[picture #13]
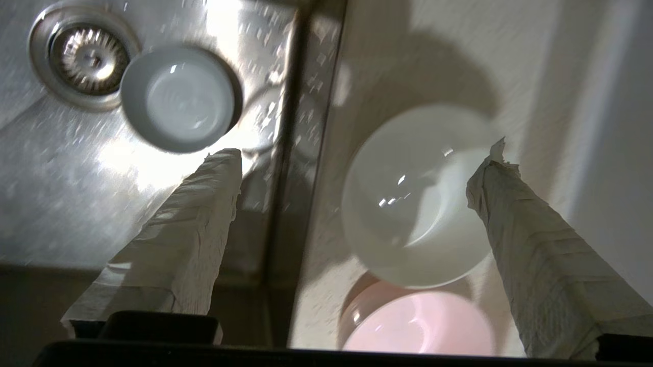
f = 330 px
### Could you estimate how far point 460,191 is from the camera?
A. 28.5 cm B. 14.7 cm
A

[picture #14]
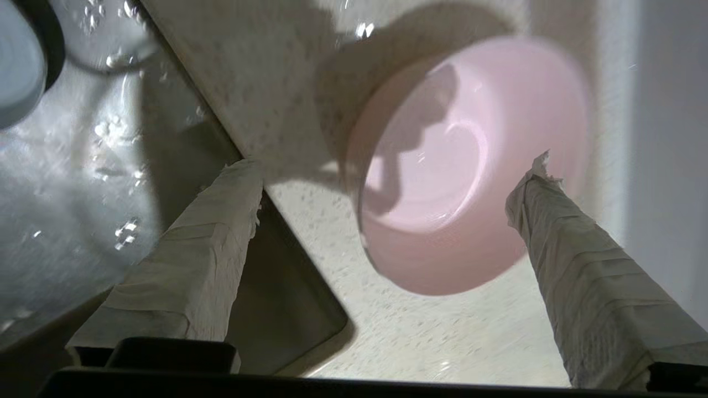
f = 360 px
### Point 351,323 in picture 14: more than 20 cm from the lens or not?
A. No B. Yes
B

